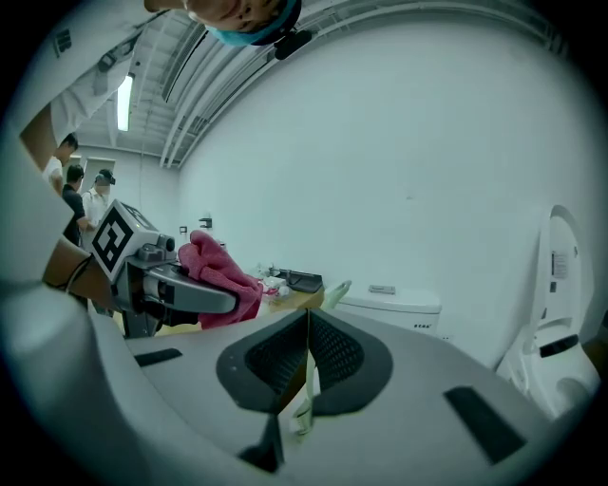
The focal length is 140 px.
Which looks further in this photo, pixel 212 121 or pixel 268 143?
pixel 212 121

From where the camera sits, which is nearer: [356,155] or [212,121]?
[356,155]

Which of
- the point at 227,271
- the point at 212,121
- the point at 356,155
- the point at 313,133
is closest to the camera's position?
the point at 227,271

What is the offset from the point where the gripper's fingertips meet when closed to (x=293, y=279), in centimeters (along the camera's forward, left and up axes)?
(65.9, 5.9, -16.9)

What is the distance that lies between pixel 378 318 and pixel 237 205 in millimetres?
1221

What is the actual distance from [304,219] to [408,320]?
0.64 meters

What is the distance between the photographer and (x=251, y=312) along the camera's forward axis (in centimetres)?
15.4

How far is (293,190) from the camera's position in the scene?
2.687 ft

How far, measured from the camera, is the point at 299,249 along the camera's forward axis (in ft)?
2.61

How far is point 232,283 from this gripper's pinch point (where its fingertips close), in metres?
0.07

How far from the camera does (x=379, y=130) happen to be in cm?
54.1

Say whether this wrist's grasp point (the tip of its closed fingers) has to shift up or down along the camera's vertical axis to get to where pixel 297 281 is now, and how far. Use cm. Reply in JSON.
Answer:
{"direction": "down", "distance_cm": 17.3}

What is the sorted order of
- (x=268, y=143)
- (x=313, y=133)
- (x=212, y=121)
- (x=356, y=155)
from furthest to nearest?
(x=212, y=121)
(x=268, y=143)
(x=313, y=133)
(x=356, y=155)

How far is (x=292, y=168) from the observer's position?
820 millimetres

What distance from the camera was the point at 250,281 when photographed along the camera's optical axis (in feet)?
0.50

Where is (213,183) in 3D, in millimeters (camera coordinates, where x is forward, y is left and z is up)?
(1426, 1062, 643)

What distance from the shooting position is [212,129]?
1.58 m

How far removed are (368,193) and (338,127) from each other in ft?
1.37

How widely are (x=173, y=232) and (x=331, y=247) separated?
338.3cm

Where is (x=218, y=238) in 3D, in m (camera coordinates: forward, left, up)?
(1.335, 0.883, 0.005)

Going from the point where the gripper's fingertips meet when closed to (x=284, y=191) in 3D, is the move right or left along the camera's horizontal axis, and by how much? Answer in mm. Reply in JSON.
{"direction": "left", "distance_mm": 121}

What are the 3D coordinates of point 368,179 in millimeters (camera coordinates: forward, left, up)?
(590, -285, 270)

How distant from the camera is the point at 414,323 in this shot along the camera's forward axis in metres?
0.31

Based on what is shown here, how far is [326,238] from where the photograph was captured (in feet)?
2.33

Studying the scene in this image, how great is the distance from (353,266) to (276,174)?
0.74 metres

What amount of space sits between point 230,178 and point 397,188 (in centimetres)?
136.0

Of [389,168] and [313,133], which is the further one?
[313,133]
